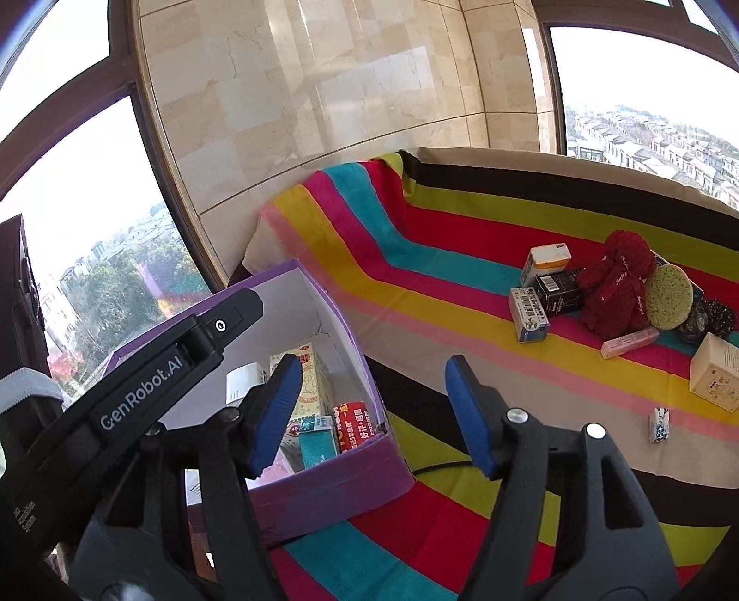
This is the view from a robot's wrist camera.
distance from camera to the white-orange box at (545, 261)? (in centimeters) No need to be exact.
29 cm

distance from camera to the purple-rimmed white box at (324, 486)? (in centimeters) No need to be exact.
13 cm

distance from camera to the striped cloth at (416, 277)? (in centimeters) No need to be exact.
43 cm

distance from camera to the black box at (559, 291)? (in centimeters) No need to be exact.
28 cm

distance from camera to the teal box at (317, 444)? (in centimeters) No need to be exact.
19 cm

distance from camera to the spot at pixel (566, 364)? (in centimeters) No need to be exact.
24 cm

